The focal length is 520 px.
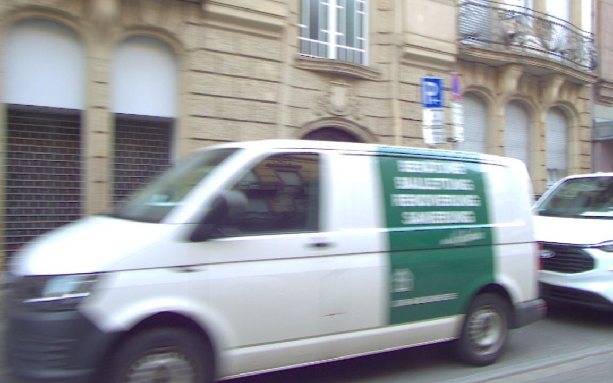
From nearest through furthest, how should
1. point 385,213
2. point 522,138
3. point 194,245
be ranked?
1. point 194,245
2. point 385,213
3. point 522,138

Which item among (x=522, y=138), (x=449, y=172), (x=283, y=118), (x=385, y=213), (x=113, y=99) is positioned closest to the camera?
(x=385, y=213)

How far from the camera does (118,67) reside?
7.17m

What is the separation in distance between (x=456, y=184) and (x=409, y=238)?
2.50ft

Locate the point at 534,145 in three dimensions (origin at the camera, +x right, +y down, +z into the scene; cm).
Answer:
(506, -97, 1172)

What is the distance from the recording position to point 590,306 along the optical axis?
23.7 ft

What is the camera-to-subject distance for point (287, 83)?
27.5 feet

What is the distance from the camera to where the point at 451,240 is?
4.53 m

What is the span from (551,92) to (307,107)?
6.14 meters

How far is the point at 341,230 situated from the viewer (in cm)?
396

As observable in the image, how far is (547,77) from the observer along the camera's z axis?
11.4m

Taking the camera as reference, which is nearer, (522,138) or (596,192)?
(596,192)

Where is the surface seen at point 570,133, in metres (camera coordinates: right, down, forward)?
(6.20, -1.31, 12.43)

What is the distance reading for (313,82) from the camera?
868cm

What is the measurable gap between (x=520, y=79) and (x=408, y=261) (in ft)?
27.9

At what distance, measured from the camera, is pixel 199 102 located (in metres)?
7.45

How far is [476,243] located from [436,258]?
0.51 meters

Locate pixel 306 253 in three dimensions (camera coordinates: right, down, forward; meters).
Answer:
(0.00, 0.43, 3.79)

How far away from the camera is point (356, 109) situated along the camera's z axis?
29.9 ft

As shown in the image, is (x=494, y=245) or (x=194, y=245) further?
(x=494, y=245)

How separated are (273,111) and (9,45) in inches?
142

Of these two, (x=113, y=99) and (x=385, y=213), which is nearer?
(x=385, y=213)

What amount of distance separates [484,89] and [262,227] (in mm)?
8463
